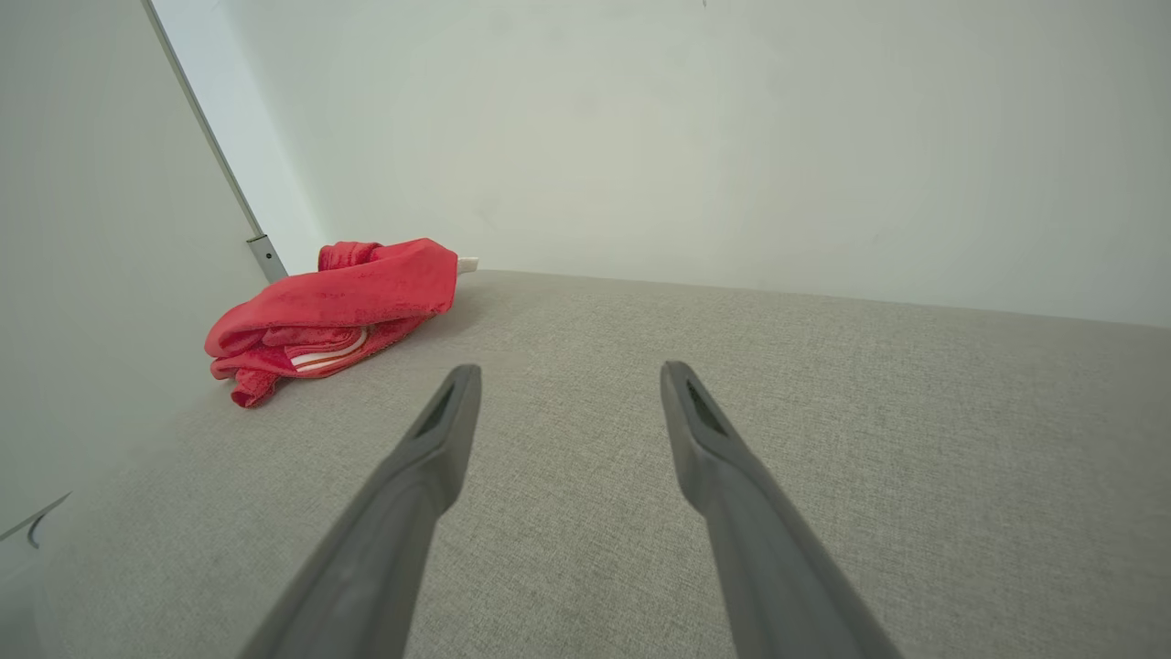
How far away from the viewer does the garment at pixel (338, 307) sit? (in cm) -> I'd estimate 36 cm.
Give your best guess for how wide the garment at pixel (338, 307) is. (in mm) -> The garment at pixel (338, 307): about 81 mm.
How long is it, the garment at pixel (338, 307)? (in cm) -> 24 cm or so.
